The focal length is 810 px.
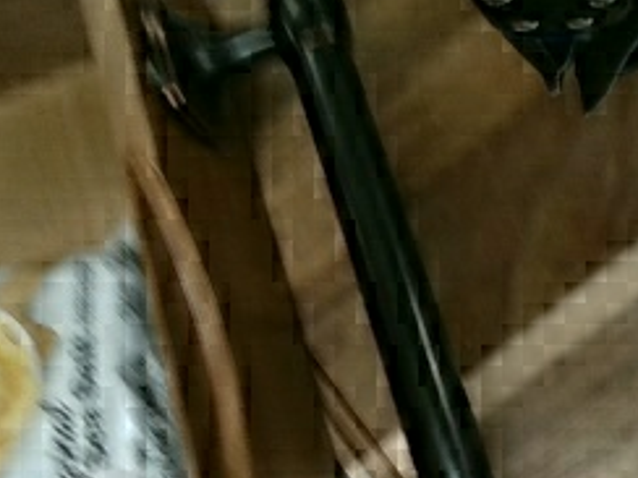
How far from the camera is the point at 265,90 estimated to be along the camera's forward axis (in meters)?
0.353

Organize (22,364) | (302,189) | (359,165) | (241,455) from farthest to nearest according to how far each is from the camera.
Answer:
(302,189) > (22,364) > (359,165) > (241,455)

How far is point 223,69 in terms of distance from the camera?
28.9 centimetres

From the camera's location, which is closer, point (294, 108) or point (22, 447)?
point (22, 447)

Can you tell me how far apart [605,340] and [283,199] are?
142 millimetres

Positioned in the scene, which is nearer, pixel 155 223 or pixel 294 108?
pixel 155 223

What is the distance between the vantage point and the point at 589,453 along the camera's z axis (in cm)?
28.3

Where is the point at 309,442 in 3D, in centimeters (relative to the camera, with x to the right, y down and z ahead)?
(-0.3, 7.2, 28.9)

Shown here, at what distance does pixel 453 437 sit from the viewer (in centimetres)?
23.1

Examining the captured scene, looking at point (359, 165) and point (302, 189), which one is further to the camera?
point (302, 189)

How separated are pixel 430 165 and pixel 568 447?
0.402 ft

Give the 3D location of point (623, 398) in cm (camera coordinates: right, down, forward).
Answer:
(11.0, 5.8, 28.3)

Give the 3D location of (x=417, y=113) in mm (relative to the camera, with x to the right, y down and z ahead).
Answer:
(41, -52, 334)

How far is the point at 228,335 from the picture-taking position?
25.2 centimetres

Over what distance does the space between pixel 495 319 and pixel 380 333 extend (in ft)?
0.250

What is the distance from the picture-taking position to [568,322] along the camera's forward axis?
295 millimetres

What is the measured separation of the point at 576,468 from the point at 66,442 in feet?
0.576

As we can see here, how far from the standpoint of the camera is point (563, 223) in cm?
30.4

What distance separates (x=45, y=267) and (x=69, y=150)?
2.78 inches

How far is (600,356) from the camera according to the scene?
0.949 ft

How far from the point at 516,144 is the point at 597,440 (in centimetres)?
11.8

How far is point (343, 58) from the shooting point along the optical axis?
279 mm

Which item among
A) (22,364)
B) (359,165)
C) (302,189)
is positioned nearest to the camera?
(359,165)
